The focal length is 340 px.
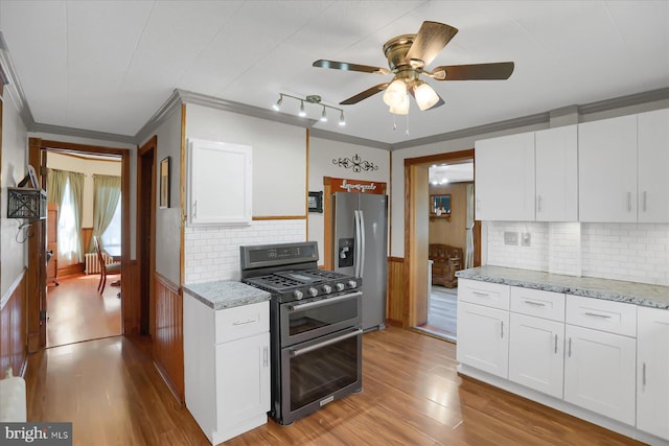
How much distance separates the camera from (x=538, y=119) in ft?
10.7

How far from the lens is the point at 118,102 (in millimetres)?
2889

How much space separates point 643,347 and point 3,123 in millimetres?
4450

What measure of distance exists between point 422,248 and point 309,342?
101 inches

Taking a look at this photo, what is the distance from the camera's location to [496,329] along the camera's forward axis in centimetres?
296

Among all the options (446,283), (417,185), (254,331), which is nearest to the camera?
(254,331)

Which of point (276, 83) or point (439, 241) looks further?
point (439, 241)

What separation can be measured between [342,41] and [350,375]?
2450mm

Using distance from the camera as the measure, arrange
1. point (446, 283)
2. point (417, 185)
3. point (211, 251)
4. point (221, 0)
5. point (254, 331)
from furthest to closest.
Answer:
point (446, 283)
point (417, 185)
point (211, 251)
point (254, 331)
point (221, 0)

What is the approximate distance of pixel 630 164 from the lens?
8.37 feet

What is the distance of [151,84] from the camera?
2484 millimetres

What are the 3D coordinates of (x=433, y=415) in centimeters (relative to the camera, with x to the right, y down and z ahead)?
(74, 143, 256)

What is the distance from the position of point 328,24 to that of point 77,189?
8.29 metres

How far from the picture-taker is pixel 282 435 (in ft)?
7.63

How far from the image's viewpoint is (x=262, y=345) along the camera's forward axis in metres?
2.41

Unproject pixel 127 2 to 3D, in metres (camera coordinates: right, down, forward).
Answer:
(-0.93, -0.99, 1.54)

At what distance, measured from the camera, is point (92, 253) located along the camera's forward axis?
8.05 metres

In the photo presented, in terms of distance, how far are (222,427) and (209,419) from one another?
0.38 feet

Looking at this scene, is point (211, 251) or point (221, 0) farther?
point (211, 251)

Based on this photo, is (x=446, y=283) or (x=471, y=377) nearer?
(x=471, y=377)

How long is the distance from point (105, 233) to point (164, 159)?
6.52 m

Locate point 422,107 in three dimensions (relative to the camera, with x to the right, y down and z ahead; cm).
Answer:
(49, -65, 192)

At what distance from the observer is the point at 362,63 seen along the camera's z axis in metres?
2.17
